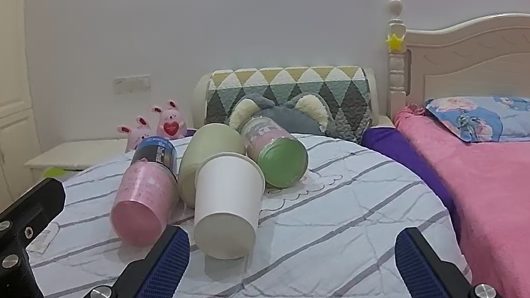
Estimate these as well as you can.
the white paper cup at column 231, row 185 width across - 56 millimetres
